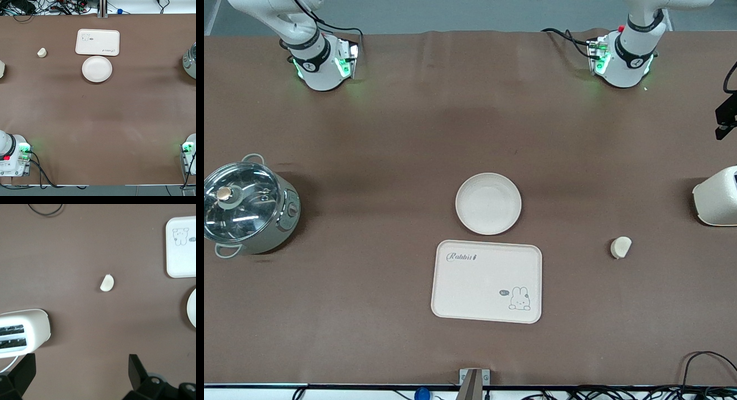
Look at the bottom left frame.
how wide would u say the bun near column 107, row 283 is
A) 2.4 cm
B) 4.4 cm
B) 4.4 cm
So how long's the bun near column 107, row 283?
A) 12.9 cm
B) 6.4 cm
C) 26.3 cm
B) 6.4 cm
